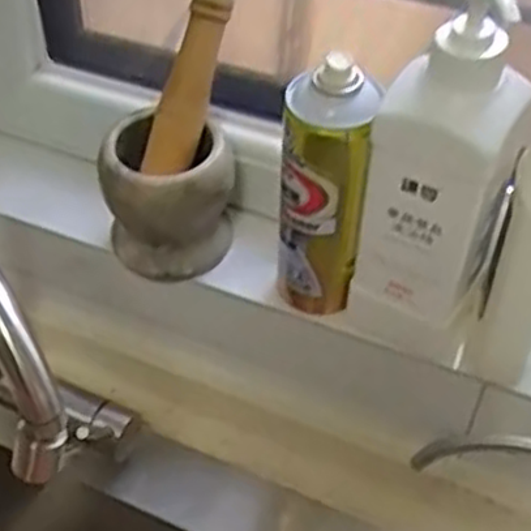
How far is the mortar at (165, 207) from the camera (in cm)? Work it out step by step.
Endpoints: (154, 109), (154, 281)
Physical size: about 13.8 cm
Size in the image = 281 - 109 = 172 px
Focal length: about 870 px
Depth = focal length * physical size / size in the image = 870 * 13.8 / 172 = 69.8 cm
